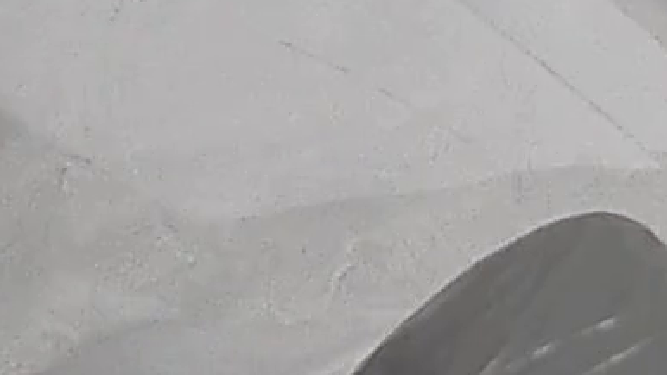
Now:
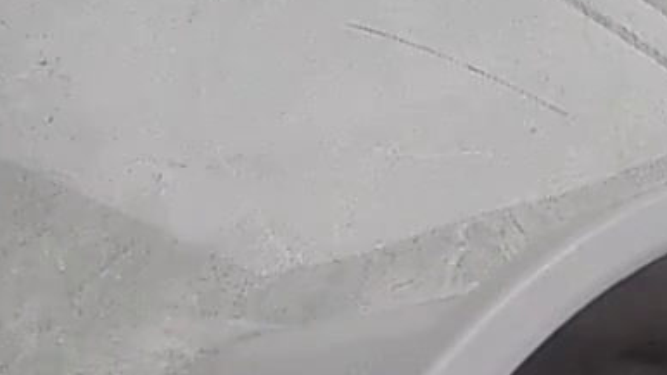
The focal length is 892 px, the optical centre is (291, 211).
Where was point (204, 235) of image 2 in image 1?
[102, 228]
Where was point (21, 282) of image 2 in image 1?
out of view
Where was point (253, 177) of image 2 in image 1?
[155, 177]
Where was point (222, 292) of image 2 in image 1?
[113, 283]
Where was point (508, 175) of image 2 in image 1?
[404, 196]
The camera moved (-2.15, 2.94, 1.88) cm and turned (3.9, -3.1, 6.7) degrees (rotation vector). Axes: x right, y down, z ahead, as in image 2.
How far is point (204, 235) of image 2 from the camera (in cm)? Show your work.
Match in image 1: (102, 228)
Lens distortion: small
With the camera's turn undone = (102, 228) rotated by (-3.9, 3.1, -6.7) degrees = (158, 307)
Disparity in y = 307 − 235 = 72 px
Pixels from centre = 307 − 211 = 96 px
Depth = (focal length × move down − pixels from centre × move ahead) ÷ disparity = (892 × 2.94 − 96 × 1.88) ÷ 72 = (2622.48 − 180.48) ÷ 72 = 2442 ÷ 72 = 33.9 cm
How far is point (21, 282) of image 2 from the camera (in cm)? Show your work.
Match in image 1: out of view, so can't triangulate
Depth ≈ 31.5 cm
